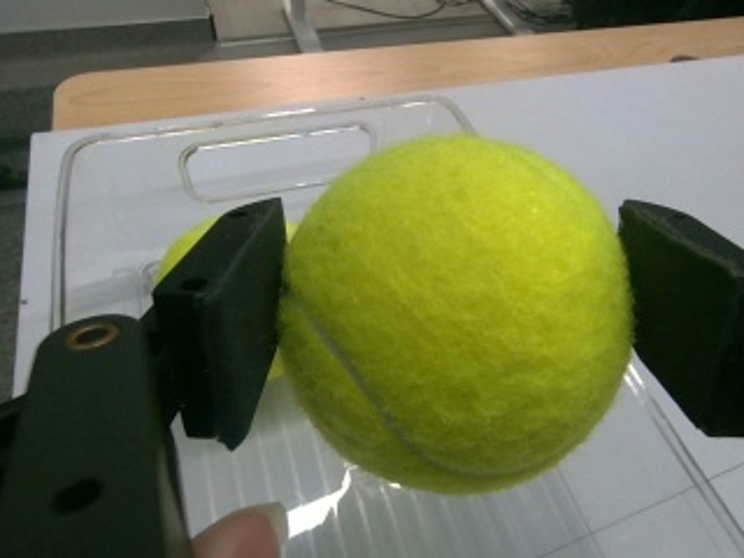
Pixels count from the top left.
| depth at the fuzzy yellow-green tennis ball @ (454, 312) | 81 mm |
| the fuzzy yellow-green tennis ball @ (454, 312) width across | 68 mm |
